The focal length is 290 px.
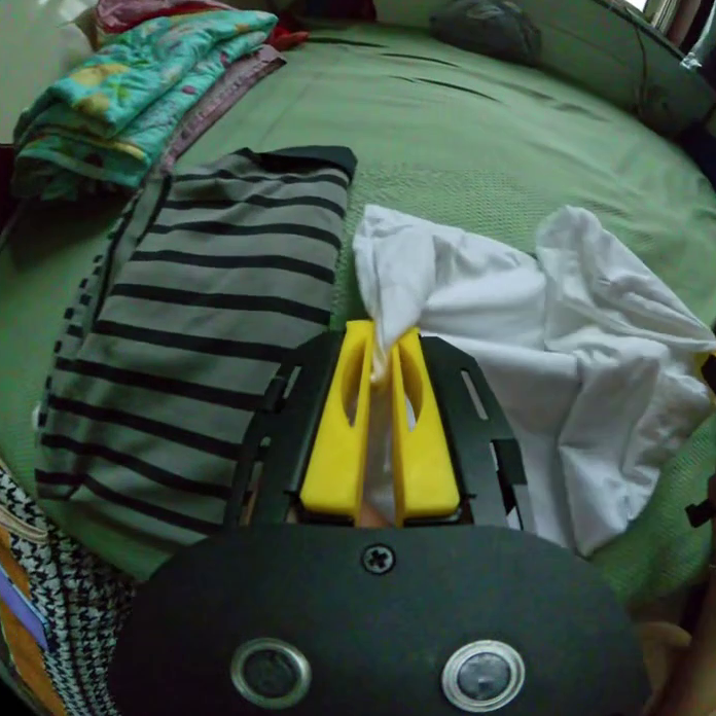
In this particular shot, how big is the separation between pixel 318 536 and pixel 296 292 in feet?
0.69

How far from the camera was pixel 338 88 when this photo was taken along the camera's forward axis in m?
0.46

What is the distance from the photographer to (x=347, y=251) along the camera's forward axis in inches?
11.33

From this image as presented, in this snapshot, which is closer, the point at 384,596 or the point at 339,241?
the point at 384,596

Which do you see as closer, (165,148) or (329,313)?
(329,313)

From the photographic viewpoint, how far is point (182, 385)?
22.1 cm

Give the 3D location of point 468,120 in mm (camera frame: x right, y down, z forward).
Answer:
(202, -451, 409)

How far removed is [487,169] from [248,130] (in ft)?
1.38

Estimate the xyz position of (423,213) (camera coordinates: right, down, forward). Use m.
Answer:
(0.076, -0.172, 0.312)

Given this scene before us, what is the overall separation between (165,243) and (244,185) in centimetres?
10.3

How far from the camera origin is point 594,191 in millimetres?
357

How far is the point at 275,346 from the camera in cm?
22.5

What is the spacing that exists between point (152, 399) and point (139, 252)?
0.15 meters

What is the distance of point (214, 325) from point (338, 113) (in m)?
0.46

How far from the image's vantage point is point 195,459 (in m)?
0.21

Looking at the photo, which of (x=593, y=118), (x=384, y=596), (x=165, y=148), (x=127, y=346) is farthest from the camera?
(x=593, y=118)

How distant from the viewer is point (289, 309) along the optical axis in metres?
0.23

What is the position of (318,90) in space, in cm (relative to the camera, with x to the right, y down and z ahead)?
(-10.2, -57.3, 45.8)

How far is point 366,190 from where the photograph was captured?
12.83 inches

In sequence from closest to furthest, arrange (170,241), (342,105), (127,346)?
(127,346) < (170,241) < (342,105)

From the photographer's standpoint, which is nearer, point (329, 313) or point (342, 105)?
point (329, 313)

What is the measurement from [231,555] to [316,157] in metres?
0.35

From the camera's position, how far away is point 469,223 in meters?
0.31
